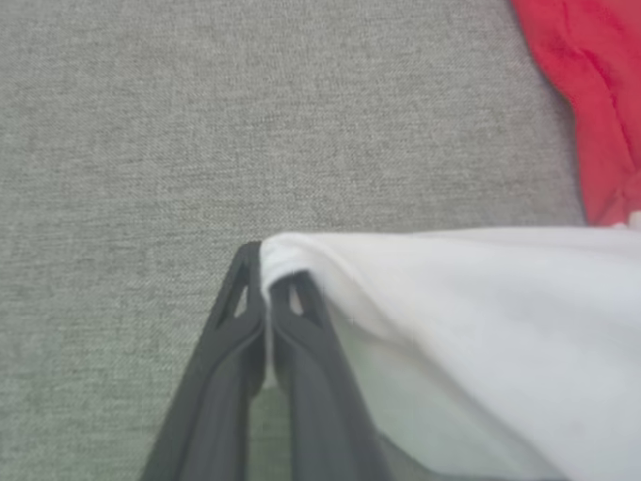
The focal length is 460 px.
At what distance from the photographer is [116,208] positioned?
0.440 ft

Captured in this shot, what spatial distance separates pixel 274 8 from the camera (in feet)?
0.57

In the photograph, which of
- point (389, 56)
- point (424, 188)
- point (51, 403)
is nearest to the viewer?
point (51, 403)

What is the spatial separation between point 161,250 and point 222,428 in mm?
77

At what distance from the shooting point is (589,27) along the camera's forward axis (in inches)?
6.37

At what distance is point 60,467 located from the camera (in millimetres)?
107

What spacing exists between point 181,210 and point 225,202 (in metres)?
0.01

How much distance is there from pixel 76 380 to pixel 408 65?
0.14 meters

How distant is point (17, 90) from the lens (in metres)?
0.15

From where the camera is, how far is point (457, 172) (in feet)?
0.46

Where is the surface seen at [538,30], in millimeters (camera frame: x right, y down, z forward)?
(76, -73, 160)

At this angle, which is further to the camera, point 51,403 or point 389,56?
point 389,56

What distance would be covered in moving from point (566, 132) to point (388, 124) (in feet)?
0.18

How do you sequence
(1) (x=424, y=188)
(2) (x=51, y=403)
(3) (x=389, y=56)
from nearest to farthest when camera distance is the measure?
(2) (x=51, y=403), (1) (x=424, y=188), (3) (x=389, y=56)

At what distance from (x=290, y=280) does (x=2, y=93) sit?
0.458 ft

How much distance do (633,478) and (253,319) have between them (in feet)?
0.31

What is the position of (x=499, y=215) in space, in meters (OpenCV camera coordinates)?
(0.052, -0.007, 0.136)

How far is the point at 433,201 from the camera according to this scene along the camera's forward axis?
0.14m

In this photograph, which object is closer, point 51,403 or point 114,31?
point 51,403

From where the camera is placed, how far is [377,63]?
160 millimetres

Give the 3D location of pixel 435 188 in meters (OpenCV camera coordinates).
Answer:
(0.034, -0.016, 0.139)

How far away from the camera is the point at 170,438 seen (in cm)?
6.1

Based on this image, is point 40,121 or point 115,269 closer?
point 115,269
